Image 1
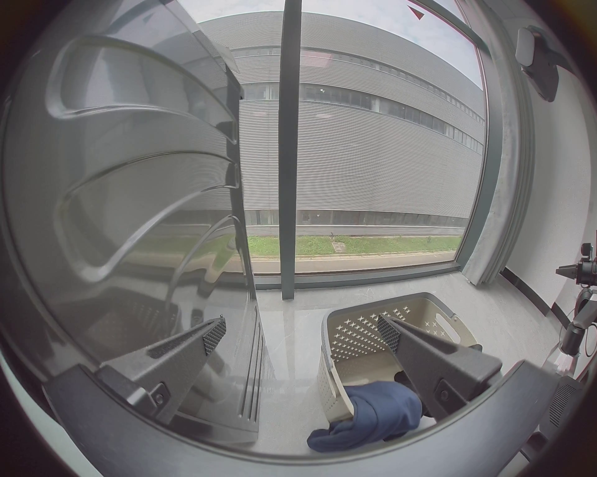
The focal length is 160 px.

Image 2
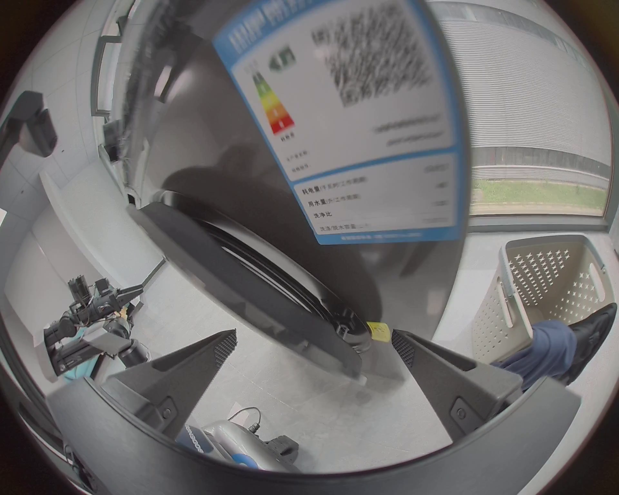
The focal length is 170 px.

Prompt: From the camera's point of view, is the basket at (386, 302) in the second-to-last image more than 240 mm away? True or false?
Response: true

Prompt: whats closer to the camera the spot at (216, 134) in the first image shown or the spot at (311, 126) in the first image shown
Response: the spot at (216, 134) in the first image shown

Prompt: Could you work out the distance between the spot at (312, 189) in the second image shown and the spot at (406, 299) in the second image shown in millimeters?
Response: 85 mm

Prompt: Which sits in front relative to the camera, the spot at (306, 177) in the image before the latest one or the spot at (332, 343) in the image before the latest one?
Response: the spot at (332, 343) in the image before the latest one

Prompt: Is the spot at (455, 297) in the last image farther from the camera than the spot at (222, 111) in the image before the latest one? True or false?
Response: true

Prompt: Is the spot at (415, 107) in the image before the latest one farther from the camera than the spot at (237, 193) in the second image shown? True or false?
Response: true

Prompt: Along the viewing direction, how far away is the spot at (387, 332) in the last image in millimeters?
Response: 141 mm

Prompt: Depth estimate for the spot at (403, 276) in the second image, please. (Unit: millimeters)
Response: 80 mm

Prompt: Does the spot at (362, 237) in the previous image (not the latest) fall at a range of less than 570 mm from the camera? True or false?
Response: false

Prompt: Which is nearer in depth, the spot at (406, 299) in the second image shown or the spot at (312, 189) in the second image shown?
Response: the spot at (312, 189) in the second image shown

